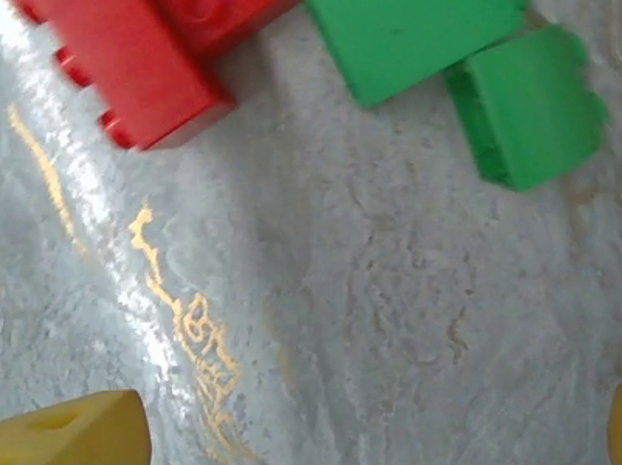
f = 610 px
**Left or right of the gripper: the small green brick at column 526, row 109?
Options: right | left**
right

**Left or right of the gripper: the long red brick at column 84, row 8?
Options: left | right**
left

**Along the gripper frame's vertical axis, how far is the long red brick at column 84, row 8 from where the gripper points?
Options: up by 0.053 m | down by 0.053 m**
up by 0.053 m

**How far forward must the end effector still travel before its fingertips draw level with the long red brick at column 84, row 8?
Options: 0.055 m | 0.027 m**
0.055 m

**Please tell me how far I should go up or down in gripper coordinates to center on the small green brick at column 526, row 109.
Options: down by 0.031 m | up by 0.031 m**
up by 0.031 m

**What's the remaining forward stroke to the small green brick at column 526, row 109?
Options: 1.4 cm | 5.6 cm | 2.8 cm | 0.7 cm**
5.6 cm

